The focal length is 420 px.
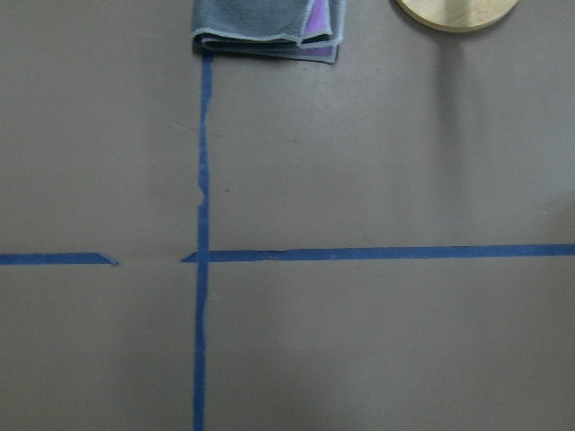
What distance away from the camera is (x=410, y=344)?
0.350 metres

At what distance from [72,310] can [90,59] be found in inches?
8.89

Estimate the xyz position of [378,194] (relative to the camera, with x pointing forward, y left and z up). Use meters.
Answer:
(0.363, -0.079, 0.017)

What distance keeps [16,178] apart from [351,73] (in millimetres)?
315

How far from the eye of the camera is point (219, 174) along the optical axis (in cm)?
36.7

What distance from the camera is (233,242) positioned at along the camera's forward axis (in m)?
0.361

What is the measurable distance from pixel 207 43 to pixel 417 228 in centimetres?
24.9

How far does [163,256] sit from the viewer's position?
1.184 ft

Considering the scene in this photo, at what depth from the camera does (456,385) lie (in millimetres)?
345

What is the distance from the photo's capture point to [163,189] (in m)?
0.367

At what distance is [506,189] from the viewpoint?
362 millimetres

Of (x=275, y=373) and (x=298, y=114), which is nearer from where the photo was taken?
(x=275, y=373)

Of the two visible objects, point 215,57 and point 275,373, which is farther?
point 215,57

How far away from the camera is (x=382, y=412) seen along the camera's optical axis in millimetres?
344

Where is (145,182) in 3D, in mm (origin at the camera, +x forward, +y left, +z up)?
(368, 127, 28)

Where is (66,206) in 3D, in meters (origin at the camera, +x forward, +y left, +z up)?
(0.367, 0.196, 0.006)

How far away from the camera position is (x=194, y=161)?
369mm

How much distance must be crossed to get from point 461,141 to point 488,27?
11.0 centimetres

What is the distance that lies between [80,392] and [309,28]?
36.9cm

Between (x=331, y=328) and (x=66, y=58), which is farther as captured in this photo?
(x=66, y=58)

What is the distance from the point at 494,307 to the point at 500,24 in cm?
25.4
